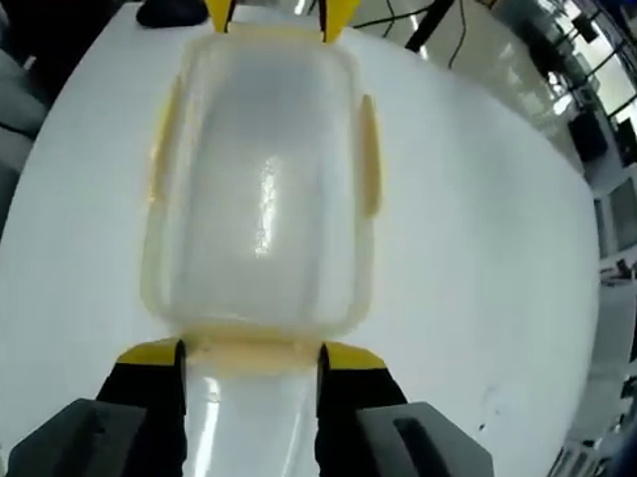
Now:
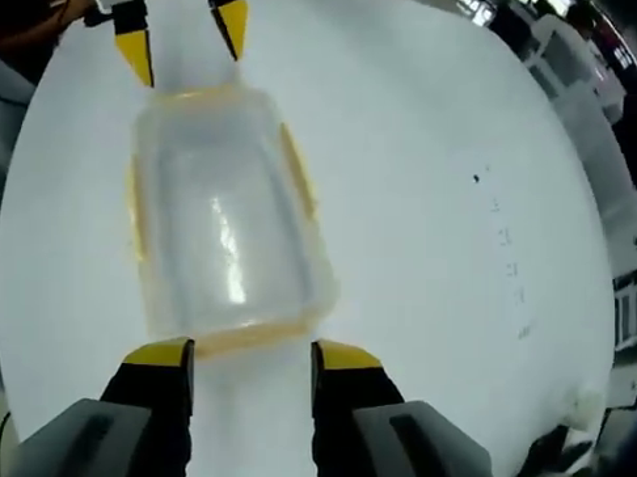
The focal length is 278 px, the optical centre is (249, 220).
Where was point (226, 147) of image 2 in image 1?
[263, 386]
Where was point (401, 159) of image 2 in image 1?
hidden
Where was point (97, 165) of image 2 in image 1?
[103, 335]
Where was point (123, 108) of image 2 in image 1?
[147, 255]
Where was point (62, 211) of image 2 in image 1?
[60, 364]
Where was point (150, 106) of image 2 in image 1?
[184, 276]
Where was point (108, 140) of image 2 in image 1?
[119, 305]
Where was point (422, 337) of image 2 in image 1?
out of view
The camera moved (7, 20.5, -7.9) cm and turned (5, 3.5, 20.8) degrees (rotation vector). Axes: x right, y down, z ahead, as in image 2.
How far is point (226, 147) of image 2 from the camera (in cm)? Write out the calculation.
Same point in image 1: (263, 386)
Lens distortion: too large to triangulate
Estimated depth ~ 25.9 cm
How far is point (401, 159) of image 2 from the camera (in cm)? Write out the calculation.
Same point in image 1: hidden, so can't triangulate
Estimated depth ~ 25.9 cm
